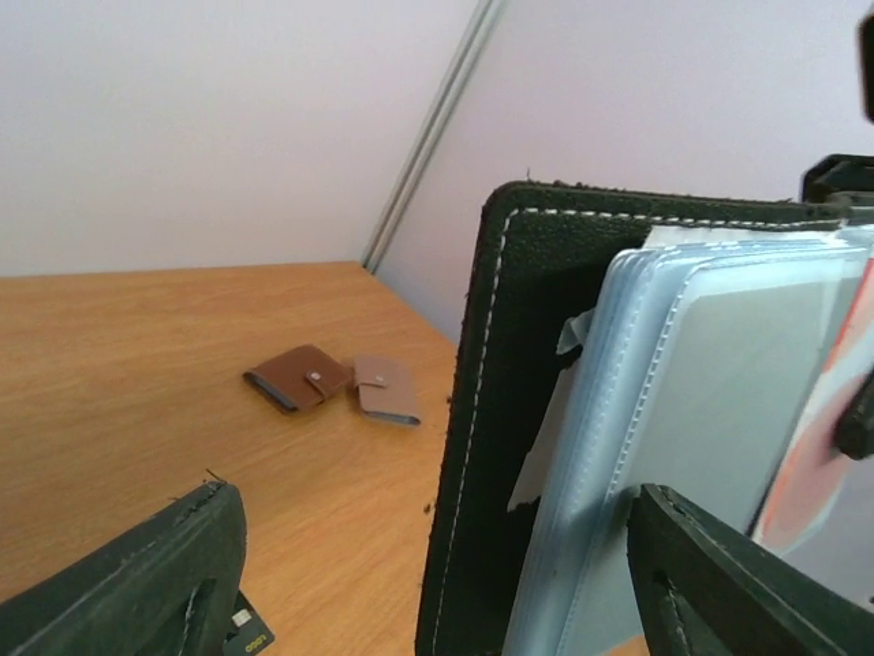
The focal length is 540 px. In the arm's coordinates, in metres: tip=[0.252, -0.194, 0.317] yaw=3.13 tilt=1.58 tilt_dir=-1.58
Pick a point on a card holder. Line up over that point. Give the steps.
Card holder: at (551, 238)
Where the gripper would land: (436, 513)
Error right in the picture: about -0.006 m, after correcting for the viewing angle (in raw pixels, the point is right of the landing spot)
Error up in the picture: about 0.004 m
Picture right, in the arm's axes = (cos(yaw), sin(yaw)) = (cos(3.13), sin(3.13)) = (-1.000, 0.012)
Picture up, in the arm's axes = (-sin(yaw), cos(yaw)) = (-0.012, -1.000)
Move = error right * picture right + error up * picture up = -0.006 * (-1.000, 0.012) + 0.004 * (-0.012, -1.000) = (0.006, -0.004) m
New position = tip + move = (0.252, -0.194) + (0.006, -0.004) = (0.258, -0.198) m
Distance to move = sqrt(0.006^2 + (-0.004)^2) = 0.007 m
Lined up already (within 0.02 m)? 0.007 < 0.02, so yes
